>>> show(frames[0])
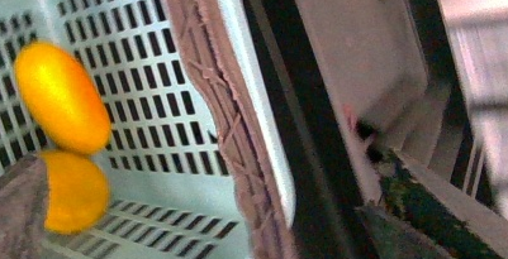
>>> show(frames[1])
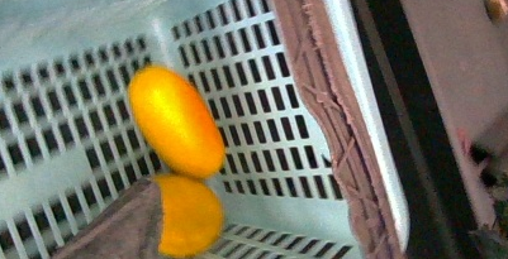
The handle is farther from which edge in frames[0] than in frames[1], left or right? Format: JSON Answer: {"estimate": "right"}
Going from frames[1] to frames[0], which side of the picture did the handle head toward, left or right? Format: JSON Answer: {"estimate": "left"}
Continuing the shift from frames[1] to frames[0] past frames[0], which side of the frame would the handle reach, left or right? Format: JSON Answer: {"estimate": "left"}
